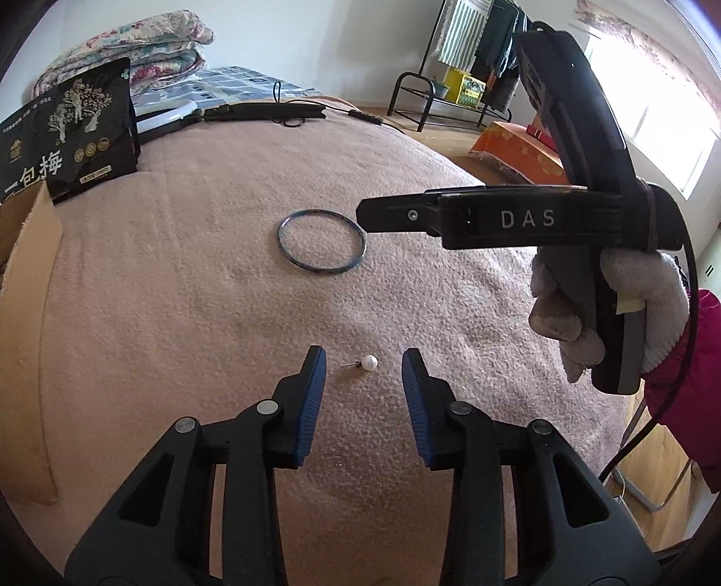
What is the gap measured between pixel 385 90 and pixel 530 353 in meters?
2.283

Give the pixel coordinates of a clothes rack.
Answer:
(424, 111)

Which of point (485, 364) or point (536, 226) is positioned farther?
point (485, 364)

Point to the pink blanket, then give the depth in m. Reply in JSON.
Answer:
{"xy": [180, 280], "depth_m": 0.160}

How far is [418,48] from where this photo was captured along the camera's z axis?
1602 mm

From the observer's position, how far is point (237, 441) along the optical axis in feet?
0.176

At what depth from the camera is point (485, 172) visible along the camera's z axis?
55.80 inches

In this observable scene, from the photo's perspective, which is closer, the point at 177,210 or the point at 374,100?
the point at 177,210

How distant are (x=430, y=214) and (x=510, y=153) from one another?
1648mm

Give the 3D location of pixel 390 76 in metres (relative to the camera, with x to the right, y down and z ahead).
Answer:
(0.228, -1.633, 1.737)

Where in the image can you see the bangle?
(321, 241)

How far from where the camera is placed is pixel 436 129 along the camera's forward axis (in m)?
1.837

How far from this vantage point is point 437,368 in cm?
16.5

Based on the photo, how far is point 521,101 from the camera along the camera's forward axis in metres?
2.095

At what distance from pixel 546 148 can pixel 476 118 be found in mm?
1541

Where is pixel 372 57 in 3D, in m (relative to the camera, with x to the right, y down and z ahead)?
(0.080, -1.641, 1.512)

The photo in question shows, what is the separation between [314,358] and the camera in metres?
0.100

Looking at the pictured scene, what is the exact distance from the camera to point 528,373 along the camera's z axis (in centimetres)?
17.6

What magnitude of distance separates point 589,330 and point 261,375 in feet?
0.565

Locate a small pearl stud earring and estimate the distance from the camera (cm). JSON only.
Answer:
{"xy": [370, 362], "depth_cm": 15.2}

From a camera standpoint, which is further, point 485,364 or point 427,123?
point 427,123
